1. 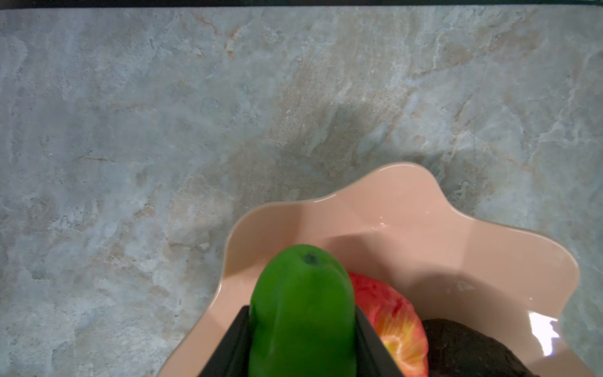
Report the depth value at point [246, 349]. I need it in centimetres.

7.8

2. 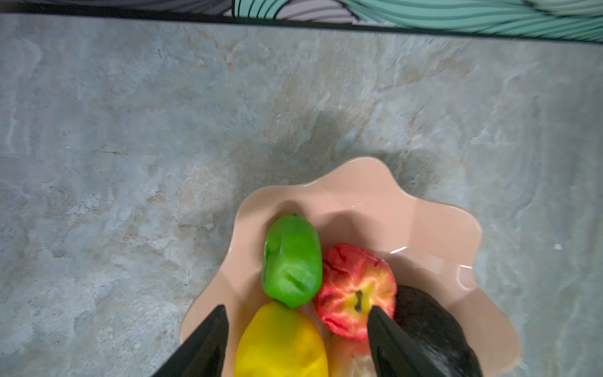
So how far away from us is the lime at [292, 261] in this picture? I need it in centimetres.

14.9

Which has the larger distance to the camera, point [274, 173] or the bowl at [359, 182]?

point [274, 173]

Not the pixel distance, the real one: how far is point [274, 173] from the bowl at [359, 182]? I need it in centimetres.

9.3

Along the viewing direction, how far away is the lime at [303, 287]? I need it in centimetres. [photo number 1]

7.7

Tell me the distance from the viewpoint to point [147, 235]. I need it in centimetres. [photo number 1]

18.3

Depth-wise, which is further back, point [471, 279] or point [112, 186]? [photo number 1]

point [112, 186]

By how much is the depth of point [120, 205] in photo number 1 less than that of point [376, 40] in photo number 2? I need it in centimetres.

7.4

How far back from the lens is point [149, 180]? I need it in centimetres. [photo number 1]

18.8

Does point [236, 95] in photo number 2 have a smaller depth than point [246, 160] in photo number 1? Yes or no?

no

